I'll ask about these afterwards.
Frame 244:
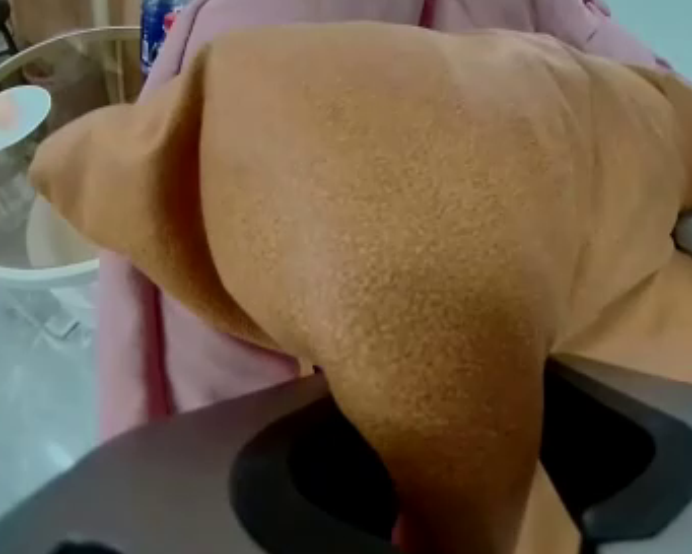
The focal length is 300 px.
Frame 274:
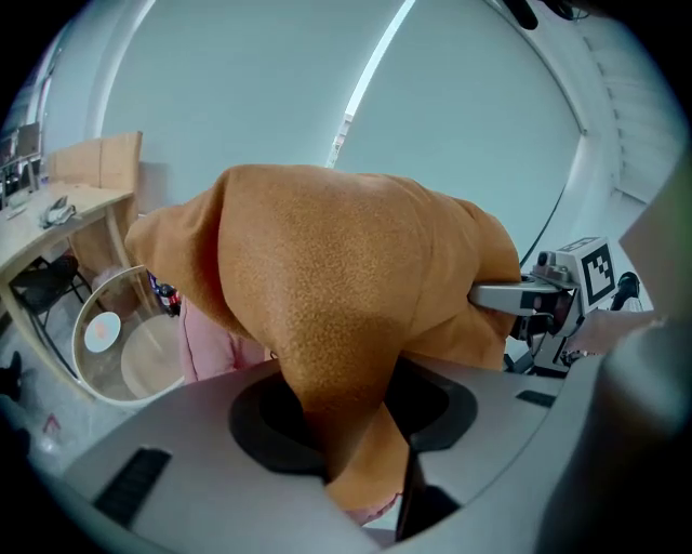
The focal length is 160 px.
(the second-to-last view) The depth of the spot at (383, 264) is 6.2 centimetres.
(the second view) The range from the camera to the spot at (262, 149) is 57.7 centimetres.
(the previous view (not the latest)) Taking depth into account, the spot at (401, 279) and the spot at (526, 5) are 29.7 centimetres apart.
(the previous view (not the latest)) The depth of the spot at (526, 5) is 17.1 centimetres.
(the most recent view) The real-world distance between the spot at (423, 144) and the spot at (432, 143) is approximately 5.1 centimetres.
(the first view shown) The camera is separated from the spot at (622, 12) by 29.4 centimetres.
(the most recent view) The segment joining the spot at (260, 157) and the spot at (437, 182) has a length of 83.3 centimetres.
